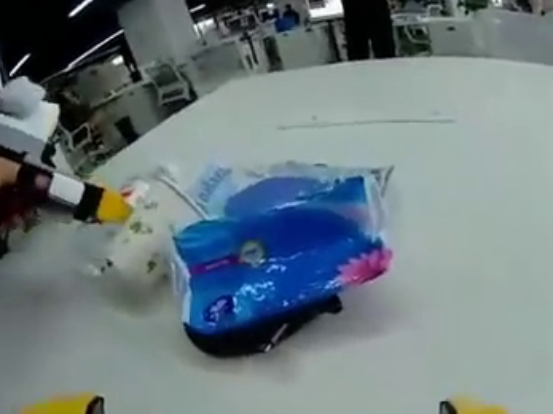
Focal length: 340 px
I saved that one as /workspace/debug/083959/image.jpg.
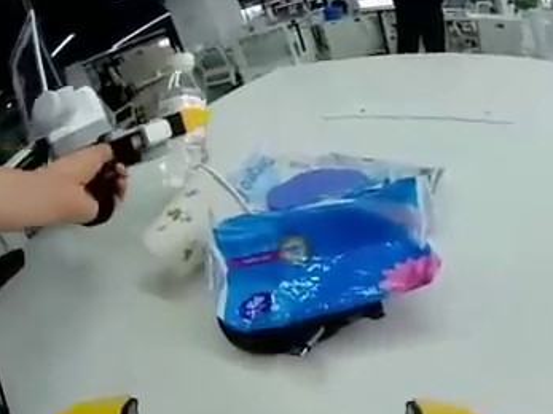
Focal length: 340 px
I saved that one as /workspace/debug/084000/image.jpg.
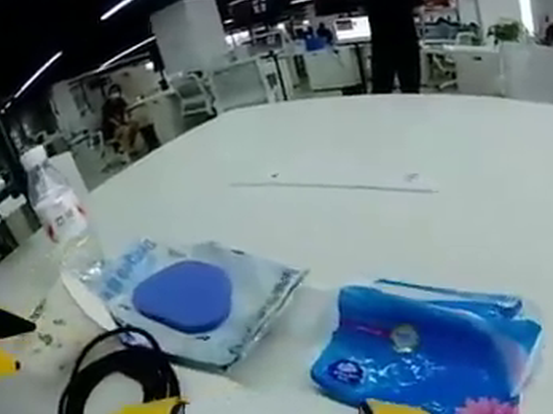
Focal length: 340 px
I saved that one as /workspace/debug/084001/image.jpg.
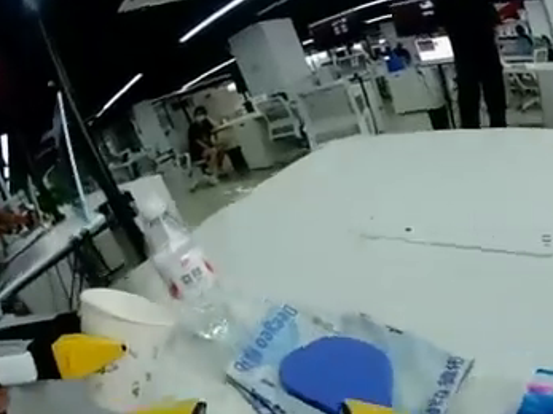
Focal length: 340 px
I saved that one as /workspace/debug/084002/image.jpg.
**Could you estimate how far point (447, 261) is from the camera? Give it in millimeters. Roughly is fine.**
357

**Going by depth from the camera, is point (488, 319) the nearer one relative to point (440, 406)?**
no

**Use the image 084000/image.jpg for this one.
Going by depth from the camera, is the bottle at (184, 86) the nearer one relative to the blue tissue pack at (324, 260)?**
no

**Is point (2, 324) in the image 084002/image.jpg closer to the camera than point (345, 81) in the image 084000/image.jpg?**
yes

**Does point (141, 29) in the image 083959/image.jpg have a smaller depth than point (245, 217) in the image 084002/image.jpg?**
no

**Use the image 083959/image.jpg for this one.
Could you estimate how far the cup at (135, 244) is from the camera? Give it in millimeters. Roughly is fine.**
250

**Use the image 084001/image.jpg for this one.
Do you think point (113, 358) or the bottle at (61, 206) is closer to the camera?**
point (113, 358)

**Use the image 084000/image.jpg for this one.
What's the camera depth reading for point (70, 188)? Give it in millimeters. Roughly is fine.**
272

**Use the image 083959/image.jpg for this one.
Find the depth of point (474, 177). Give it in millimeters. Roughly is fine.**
299

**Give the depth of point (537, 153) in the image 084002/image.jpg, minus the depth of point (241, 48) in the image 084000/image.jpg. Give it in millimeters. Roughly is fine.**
-2343

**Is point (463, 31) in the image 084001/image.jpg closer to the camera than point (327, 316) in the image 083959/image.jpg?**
no

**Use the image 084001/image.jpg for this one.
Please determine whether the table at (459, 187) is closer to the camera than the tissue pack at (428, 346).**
no

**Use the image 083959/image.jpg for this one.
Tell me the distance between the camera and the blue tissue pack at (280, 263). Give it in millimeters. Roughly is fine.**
210

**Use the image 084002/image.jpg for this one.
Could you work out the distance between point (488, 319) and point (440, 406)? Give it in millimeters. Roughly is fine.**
116

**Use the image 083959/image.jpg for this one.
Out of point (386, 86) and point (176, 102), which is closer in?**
point (386, 86)

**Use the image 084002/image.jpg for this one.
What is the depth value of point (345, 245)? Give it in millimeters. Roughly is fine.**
473

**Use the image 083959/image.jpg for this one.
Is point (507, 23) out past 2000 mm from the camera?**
no

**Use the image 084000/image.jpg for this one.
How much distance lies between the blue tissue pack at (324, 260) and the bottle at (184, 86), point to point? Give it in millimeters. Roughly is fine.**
289

